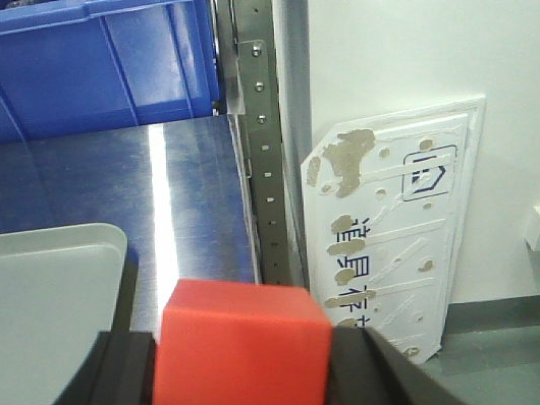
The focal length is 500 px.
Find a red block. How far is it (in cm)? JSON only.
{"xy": [246, 348], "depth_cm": 9.3}
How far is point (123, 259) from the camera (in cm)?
38.9
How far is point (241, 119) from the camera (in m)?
0.577
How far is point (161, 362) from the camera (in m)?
0.094
